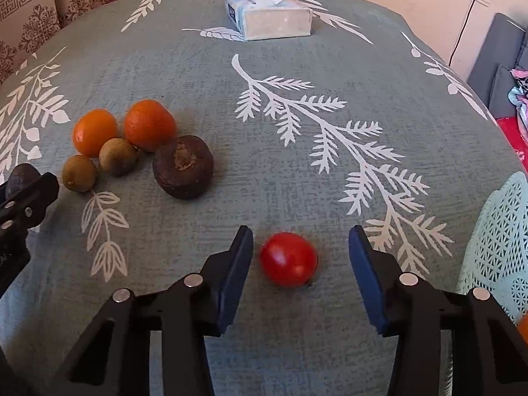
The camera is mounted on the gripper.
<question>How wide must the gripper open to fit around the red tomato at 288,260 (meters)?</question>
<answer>My estimate is 0.027 m.</answer>
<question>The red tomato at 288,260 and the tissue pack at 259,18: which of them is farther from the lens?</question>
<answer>The tissue pack.</answer>
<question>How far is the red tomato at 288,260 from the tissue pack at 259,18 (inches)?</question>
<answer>Roughly 10.6 in.</answer>
